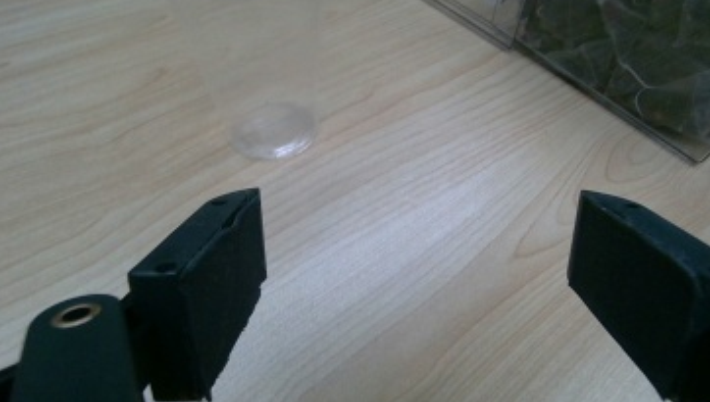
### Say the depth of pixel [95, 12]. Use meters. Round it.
0.31 m.

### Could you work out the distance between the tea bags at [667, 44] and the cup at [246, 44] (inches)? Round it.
8 in.

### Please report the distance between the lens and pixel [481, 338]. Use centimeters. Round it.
16 cm.

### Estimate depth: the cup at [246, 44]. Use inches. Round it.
6 in.

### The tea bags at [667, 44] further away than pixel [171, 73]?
No.

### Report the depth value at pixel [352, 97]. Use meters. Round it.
0.25 m.

